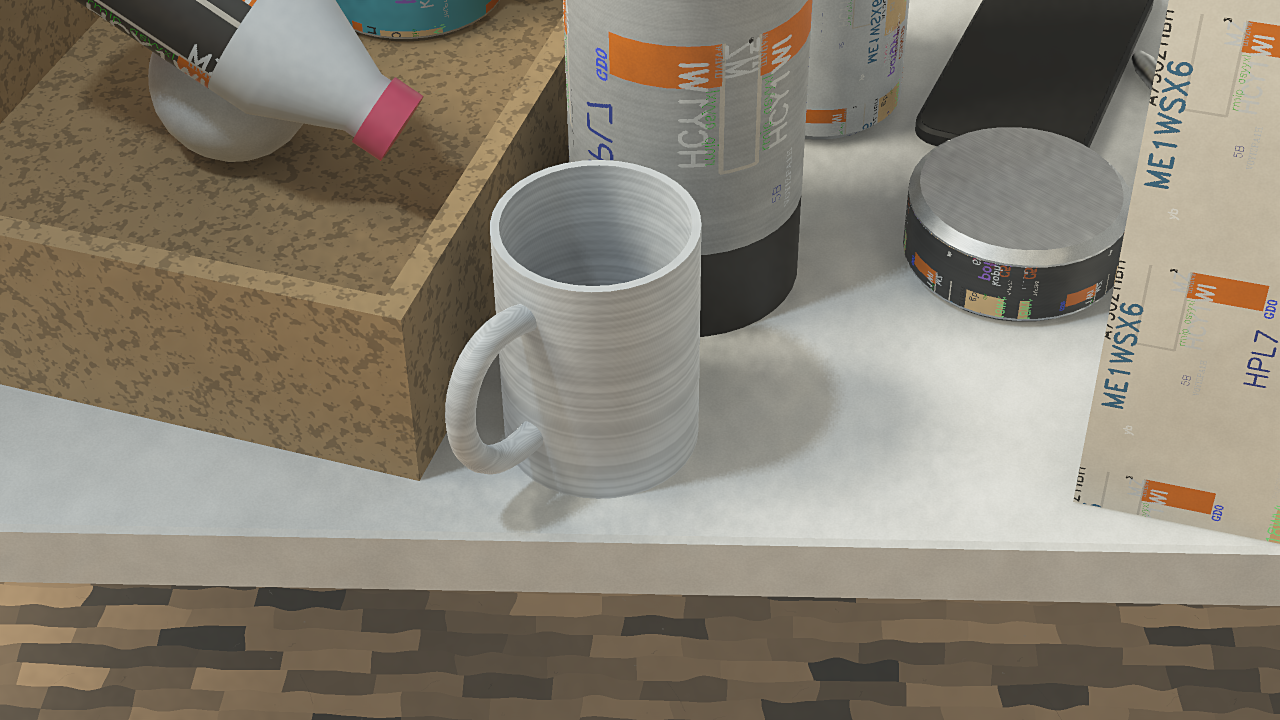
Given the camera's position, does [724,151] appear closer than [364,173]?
Yes

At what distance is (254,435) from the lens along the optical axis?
73.6 cm

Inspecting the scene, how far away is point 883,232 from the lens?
82.4 cm

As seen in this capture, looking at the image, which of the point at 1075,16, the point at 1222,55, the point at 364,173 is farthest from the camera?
the point at 1075,16

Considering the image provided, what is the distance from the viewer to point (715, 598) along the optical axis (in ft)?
5.985

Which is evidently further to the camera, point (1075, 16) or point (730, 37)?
point (1075, 16)

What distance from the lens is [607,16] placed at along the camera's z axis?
0.694 m

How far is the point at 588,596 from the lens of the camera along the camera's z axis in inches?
71.94

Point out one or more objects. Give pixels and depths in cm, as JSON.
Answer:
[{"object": "mug", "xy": [588, 346], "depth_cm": 66.9}]

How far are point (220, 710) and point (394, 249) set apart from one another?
1016 millimetres

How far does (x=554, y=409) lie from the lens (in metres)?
0.693

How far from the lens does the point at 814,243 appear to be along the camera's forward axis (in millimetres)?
820

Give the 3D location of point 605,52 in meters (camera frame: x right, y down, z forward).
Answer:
(-0.012, -0.105, 0.705)

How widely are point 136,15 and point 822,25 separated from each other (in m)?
0.266

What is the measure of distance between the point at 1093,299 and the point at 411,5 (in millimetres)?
327

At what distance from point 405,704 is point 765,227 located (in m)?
1.069

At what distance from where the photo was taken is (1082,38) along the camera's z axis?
911mm

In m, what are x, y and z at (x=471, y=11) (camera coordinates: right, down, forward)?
(-0.075, -0.155, 0.921)
